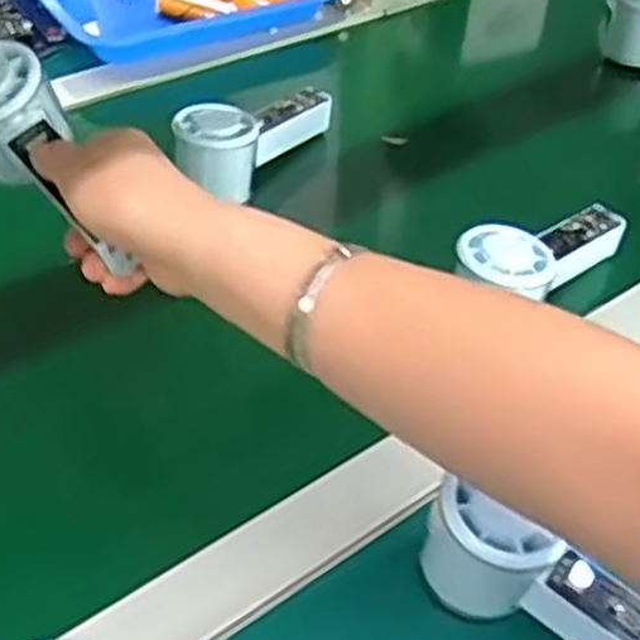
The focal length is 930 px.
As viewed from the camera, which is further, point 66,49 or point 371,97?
point 371,97

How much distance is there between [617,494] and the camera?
0.306m

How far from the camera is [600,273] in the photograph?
2.144 feet

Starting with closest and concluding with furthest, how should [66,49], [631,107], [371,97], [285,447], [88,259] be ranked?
[88,259], [285,447], [66,49], [631,107], [371,97]

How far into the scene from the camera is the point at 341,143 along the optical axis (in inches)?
39.30

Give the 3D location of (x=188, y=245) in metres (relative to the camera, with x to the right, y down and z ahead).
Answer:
(-0.055, -0.032, 0.393)

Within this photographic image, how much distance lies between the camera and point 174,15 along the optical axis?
836 mm

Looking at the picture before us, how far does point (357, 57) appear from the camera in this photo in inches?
36.31

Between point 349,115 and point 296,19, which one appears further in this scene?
point 349,115

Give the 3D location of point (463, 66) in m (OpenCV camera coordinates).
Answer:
(0.180, -0.317, 1.153)

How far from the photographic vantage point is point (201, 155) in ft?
2.019

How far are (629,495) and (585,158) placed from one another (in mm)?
698

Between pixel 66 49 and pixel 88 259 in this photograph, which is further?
pixel 66 49

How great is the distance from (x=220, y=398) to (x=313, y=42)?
450 mm

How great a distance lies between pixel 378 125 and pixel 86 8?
1.043ft

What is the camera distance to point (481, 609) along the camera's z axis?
0.423 metres

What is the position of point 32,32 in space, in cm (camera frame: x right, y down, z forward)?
(-24.4, -24.5, 78.9)

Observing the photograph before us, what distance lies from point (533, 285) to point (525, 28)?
711 millimetres

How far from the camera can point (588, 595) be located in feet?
1.317

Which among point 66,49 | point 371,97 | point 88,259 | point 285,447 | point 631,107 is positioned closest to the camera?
point 88,259

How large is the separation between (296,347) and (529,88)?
645mm

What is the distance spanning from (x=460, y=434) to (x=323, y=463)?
0.825 ft

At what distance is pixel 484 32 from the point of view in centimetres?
112.9
